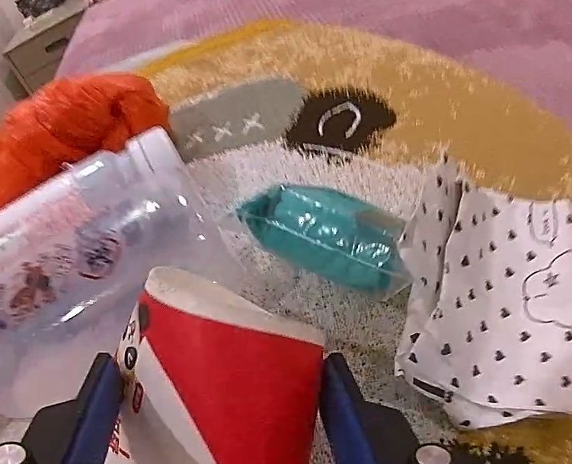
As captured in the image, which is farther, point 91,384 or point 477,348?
point 477,348

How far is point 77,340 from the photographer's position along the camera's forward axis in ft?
0.473

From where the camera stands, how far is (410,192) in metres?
0.187

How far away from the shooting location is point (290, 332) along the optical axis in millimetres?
115

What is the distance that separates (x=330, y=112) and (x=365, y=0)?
645mm

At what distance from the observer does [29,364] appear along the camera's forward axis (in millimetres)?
146

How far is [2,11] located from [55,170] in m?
2.345

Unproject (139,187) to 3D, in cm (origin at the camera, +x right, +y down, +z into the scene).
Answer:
(-5.4, -1.7, 16.9)

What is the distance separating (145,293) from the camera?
0.120 meters

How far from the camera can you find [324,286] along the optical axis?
6.76 inches

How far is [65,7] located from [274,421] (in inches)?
88.27

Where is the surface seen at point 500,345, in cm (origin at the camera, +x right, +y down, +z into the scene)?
(6.9, 3.5, 13.5)

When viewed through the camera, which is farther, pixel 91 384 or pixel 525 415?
pixel 525 415

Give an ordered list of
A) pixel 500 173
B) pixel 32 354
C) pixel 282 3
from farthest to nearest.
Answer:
pixel 282 3, pixel 500 173, pixel 32 354

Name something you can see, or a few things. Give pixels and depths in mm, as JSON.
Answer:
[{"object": "heart-print paper bag", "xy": [499, 300], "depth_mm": 144}, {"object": "teal packet", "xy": [324, 236], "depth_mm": 142}]

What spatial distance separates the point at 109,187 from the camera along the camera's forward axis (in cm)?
18.1

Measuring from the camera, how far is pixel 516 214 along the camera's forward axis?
0.160 metres

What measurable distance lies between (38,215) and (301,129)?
0.431 ft
